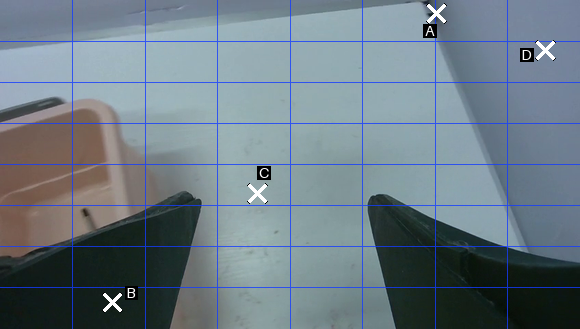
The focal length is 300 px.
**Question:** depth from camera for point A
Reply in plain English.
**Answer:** From the viewpoint of this photo, point A is 50.8 cm away.

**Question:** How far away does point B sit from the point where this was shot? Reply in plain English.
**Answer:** In camera coordinates, point B has a depth of 7.8 cm.

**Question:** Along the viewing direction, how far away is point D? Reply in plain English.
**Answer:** Point D sits 33.1 cm from the camera.

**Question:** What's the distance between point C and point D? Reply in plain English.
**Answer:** Point C and point D are 37.7 cm apart.

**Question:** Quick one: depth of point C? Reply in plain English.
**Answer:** Point C lies at roughly 40.0 cm from the camera.

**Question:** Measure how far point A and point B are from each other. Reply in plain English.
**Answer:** Point B lies at a distance from point A of about 60.4 cm.

